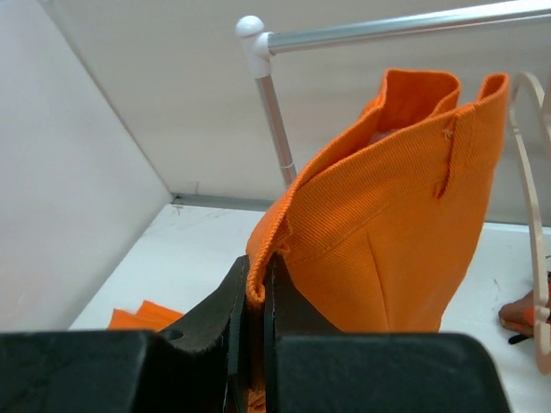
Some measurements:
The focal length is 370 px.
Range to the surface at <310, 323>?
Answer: 80 millimetres
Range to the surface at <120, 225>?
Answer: 953 millimetres
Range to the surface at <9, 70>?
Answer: 709 millimetres
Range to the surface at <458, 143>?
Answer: 167 millimetres
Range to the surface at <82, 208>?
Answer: 859 millimetres
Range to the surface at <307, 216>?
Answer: 148 millimetres
